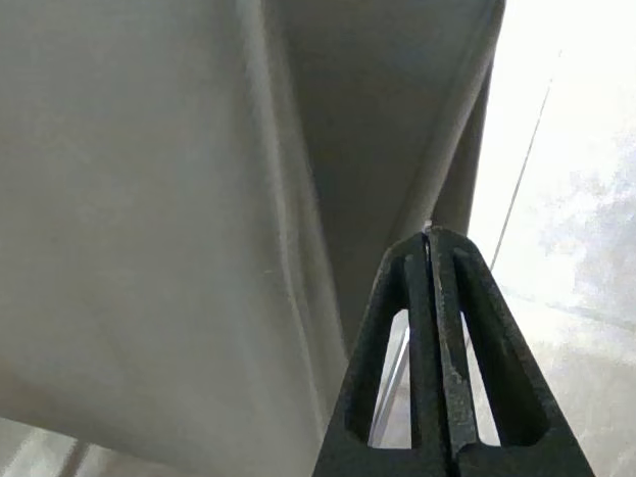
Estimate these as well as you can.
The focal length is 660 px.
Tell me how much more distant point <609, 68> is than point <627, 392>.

483 millimeters.

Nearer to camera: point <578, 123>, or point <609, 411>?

Point <609, 411>.

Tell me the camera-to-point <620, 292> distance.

983 millimeters.

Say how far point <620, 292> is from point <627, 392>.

177 millimeters.

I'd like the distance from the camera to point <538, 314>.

966 millimeters.

